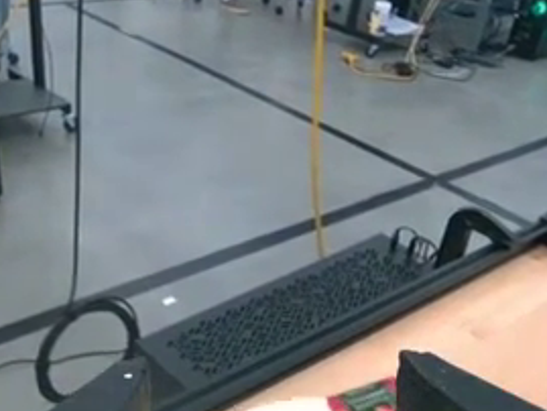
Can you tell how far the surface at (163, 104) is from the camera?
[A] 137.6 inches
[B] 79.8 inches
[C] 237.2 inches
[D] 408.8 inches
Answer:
[A]
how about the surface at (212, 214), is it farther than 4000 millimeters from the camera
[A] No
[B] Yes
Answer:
[A]
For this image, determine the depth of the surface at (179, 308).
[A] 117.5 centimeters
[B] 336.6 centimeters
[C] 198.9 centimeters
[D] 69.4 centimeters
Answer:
[C]
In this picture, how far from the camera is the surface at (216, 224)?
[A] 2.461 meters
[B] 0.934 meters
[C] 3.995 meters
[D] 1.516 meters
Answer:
[A]
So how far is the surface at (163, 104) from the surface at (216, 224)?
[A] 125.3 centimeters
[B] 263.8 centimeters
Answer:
[A]
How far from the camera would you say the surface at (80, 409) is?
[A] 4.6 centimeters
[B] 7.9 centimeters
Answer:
[B]
